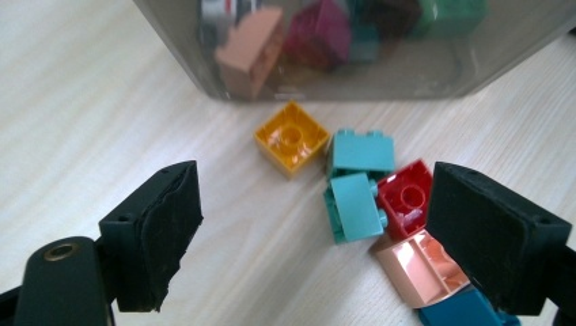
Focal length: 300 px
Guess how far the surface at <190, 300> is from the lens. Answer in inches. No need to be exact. approximately 6 in
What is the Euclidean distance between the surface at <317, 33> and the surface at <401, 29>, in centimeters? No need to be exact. approximately 4 cm
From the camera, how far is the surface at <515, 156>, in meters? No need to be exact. approximately 0.19 m
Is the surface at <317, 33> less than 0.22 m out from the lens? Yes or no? yes
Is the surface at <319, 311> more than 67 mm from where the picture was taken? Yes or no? yes
